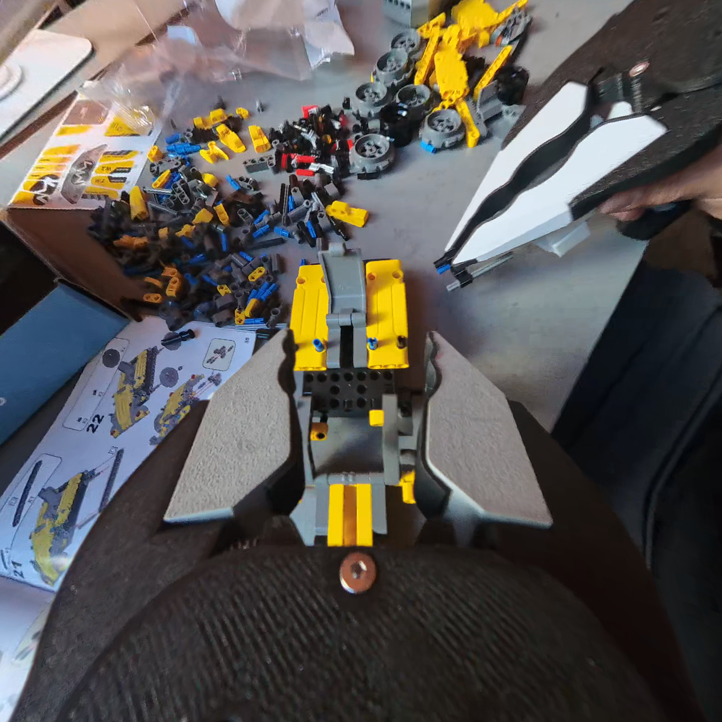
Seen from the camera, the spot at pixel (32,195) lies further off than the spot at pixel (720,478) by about 9 cm.
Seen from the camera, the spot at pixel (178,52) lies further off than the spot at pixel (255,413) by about 23 cm.
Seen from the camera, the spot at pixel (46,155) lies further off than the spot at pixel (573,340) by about 12 cm.
